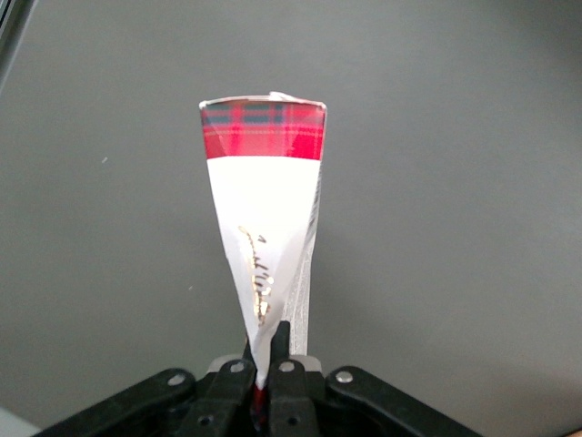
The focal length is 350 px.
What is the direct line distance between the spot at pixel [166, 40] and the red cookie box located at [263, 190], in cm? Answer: approx. 48.5 cm
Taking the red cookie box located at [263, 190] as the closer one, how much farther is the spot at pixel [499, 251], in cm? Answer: approx. 41.9 cm
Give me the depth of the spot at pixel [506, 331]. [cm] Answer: approx. 56.7 cm
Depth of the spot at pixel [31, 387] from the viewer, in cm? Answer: approx. 64.3 cm
